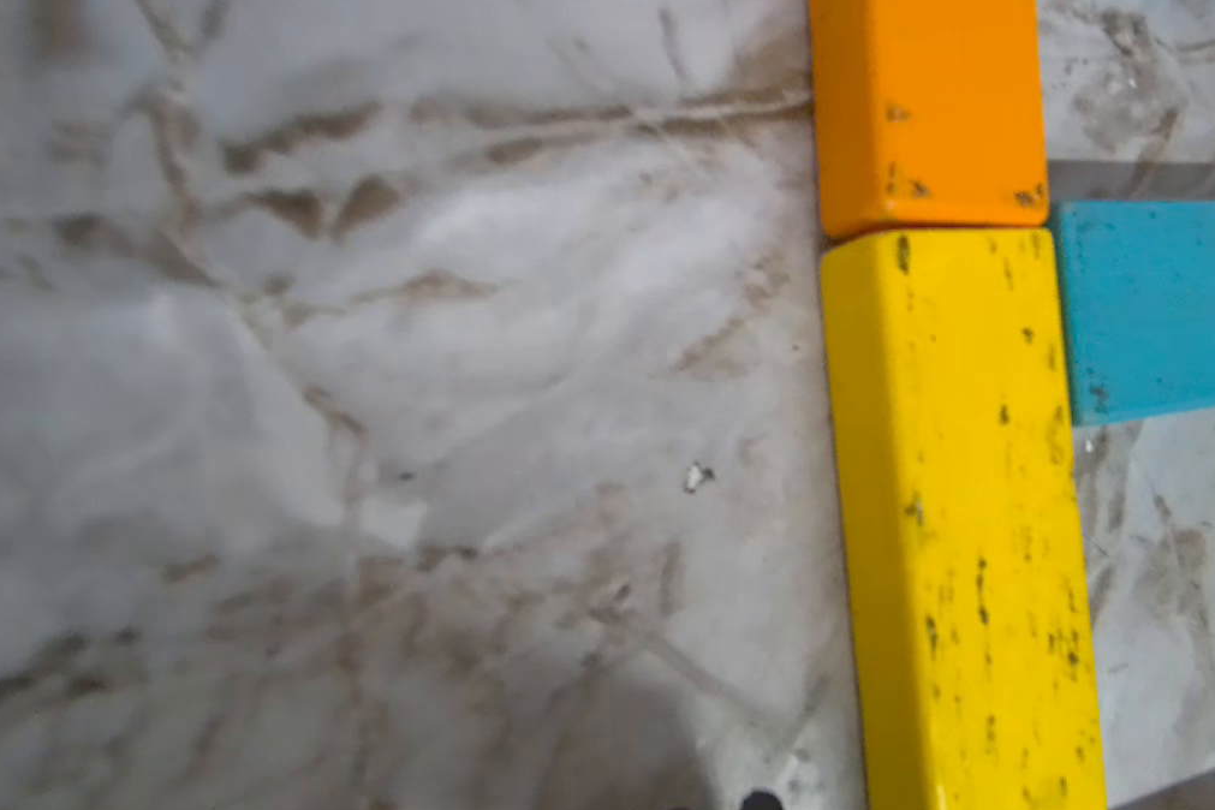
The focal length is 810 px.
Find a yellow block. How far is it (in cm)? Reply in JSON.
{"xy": [941, 305], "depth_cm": 10.2}
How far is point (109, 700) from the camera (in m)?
0.079
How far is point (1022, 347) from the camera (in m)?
0.107
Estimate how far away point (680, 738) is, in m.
0.101
